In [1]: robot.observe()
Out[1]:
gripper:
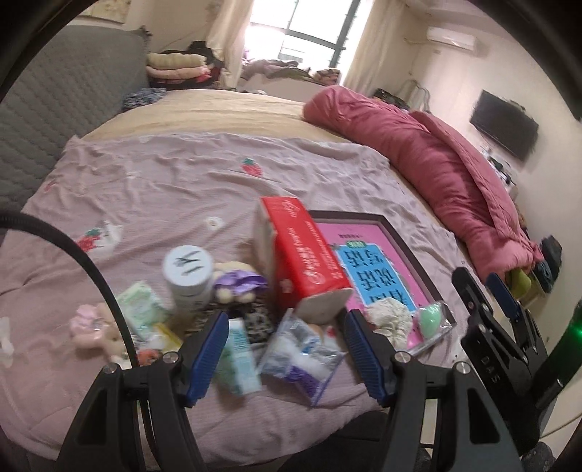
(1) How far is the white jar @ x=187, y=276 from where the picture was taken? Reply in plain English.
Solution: The camera is separated from the white jar @ x=187, y=276 by 0.189 m.
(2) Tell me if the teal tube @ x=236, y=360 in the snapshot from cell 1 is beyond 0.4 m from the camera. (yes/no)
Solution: no
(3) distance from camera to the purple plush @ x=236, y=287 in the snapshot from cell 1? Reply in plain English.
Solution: The purple plush @ x=236, y=287 in the snapshot from cell 1 lies at roughly 0.236 m from the camera.
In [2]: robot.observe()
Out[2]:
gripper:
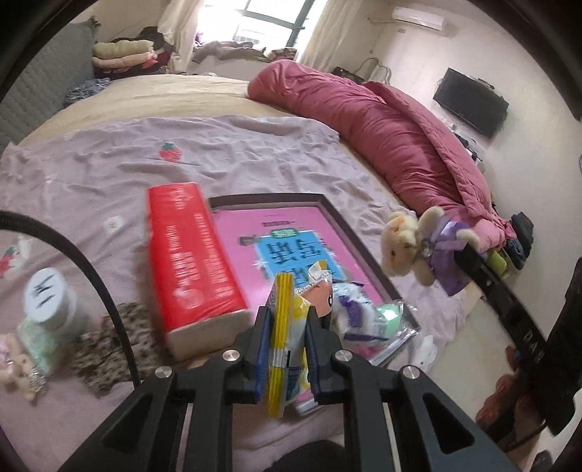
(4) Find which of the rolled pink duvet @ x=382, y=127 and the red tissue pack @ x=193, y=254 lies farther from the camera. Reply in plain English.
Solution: Of the rolled pink duvet @ x=382, y=127 and the red tissue pack @ x=193, y=254, the more distant from the viewpoint is the rolled pink duvet.
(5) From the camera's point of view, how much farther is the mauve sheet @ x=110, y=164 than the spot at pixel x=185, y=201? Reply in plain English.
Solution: Relative to the spot at pixel x=185, y=201, the mauve sheet @ x=110, y=164 is further back by 0.103 m.
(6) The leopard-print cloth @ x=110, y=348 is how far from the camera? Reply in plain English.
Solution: The depth at the leopard-print cloth @ x=110, y=348 is 0.148 m.
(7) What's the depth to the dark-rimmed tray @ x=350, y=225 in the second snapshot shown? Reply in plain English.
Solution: The camera is separated from the dark-rimmed tray @ x=350, y=225 in the second snapshot shown by 0.383 m.
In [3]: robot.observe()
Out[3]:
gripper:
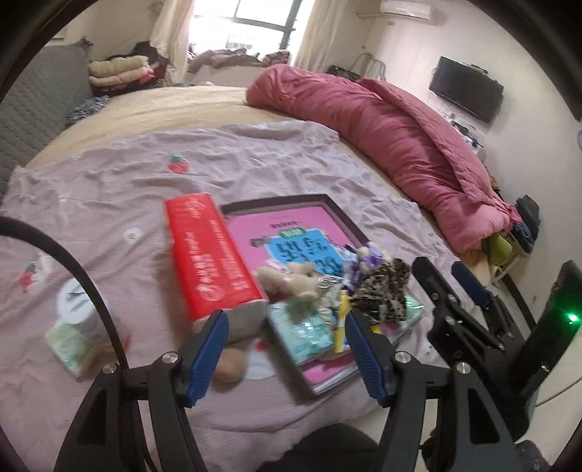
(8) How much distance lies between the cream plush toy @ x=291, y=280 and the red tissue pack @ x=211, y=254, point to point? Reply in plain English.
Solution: Taking depth into account, the cream plush toy @ x=291, y=280 and the red tissue pack @ x=211, y=254 are 0.090 m apart.
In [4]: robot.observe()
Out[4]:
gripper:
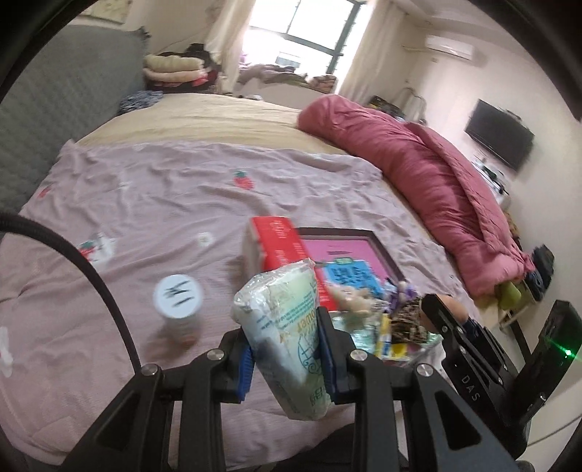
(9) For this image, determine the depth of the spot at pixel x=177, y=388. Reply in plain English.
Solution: The range from the camera to the spot at pixel x=177, y=388 is 0.062 m.
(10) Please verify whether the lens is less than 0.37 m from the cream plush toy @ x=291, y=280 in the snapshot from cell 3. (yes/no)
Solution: yes
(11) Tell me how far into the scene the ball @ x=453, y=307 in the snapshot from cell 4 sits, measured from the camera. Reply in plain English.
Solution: From the look of it, the ball @ x=453, y=307 in the snapshot from cell 4 is 0.156 m from the camera.
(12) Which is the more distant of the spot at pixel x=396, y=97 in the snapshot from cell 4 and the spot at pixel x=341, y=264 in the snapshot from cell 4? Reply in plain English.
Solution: Between the spot at pixel x=396, y=97 in the snapshot from cell 4 and the spot at pixel x=341, y=264 in the snapshot from cell 4, the object deeper in the scene is the spot at pixel x=396, y=97 in the snapshot from cell 4.
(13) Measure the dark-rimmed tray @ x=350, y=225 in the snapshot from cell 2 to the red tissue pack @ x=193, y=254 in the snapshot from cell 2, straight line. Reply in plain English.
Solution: The Euclidean distance from the dark-rimmed tray @ x=350, y=225 in the snapshot from cell 2 to the red tissue pack @ x=193, y=254 in the snapshot from cell 2 measures 0.281 m.
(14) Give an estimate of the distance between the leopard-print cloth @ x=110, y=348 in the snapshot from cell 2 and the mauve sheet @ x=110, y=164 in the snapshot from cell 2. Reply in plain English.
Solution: The straight-line distance between the leopard-print cloth @ x=110, y=348 in the snapshot from cell 2 and the mauve sheet @ x=110, y=164 in the snapshot from cell 2 is 0.383 m.
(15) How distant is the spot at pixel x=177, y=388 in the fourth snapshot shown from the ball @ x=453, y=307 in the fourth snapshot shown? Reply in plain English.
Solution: The Euclidean distance from the ball @ x=453, y=307 in the fourth snapshot shown to the spot at pixel x=177, y=388 in the fourth snapshot shown measures 0.210 m.
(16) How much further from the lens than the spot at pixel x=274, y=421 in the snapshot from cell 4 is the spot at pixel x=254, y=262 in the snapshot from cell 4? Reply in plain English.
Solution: Along the depth axis, the spot at pixel x=254, y=262 in the snapshot from cell 4 lies beyond the spot at pixel x=274, y=421 in the snapshot from cell 4 by 0.094 m.
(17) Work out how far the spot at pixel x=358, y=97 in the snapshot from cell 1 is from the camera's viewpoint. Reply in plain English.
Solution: From the look of it, the spot at pixel x=358, y=97 in the snapshot from cell 1 is 0.960 m from the camera.
